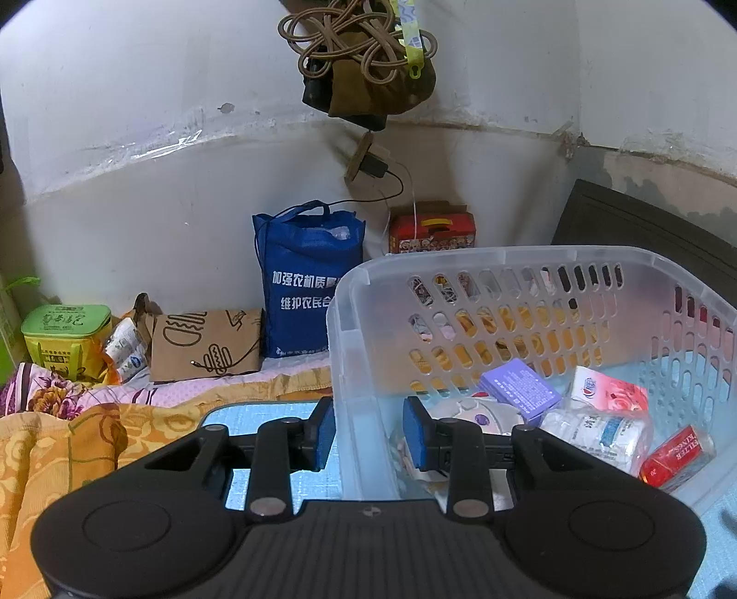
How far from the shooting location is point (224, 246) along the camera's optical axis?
0.78 metres

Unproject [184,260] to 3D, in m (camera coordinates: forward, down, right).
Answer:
(0.757, -0.175, -0.461)

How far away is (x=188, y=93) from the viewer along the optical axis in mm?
557

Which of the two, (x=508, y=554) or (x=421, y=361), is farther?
(x=421, y=361)

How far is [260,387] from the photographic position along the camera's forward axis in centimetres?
67.2

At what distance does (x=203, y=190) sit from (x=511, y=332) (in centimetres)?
75.1

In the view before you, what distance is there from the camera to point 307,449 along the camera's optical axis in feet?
0.31

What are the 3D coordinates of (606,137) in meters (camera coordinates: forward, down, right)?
(0.823, -0.660, 0.810)

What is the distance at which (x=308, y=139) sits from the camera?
28.13 inches

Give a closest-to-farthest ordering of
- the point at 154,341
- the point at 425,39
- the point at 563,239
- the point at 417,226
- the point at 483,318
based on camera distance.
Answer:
1. the point at 483,318
2. the point at 425,39
3. the point at 154,341
4. the point at 417,226
5. the point at 563,239

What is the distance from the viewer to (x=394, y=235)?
0.89m

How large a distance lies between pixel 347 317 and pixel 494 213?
3.261 feet

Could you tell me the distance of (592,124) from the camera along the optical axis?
2.815 feet

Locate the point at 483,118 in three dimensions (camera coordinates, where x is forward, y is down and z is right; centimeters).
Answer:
(81.6, -61.6, 33.0)

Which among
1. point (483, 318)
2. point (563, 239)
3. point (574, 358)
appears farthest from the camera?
point (563, 239)

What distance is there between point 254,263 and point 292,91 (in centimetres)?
44.1

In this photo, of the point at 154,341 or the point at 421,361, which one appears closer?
the point at 421,361

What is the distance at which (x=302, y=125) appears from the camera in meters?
0.69

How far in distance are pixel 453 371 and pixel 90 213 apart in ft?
2.91

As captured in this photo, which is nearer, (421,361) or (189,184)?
(421,361)

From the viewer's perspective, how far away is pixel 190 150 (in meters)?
0.63

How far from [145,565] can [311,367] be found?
0.70 meters

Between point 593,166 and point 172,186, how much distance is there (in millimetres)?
1301
